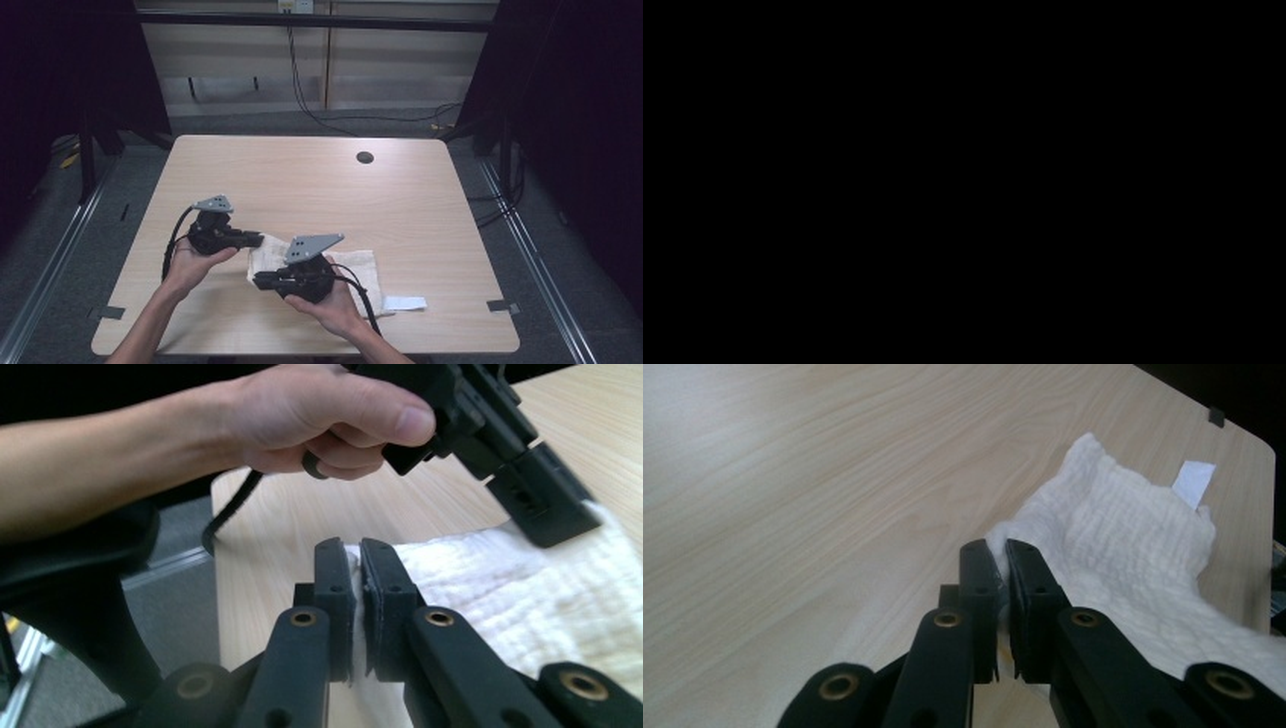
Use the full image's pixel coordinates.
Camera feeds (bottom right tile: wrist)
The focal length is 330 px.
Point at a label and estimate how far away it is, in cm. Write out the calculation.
Pixel: (1194, 483)
Edges: (1178, 475), (1206, 488)
Span in pixels = sqrt((1206 - 1178)^2 + (488 - 475)^2) = 31 px
True span: about 3.2 cm
Depth = focal length * true span / span in pixels = 330 * 3.2 / 31 = 34.1 cm
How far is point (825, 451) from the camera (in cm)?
23.7
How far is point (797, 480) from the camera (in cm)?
21.7
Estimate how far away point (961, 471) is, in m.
0.260
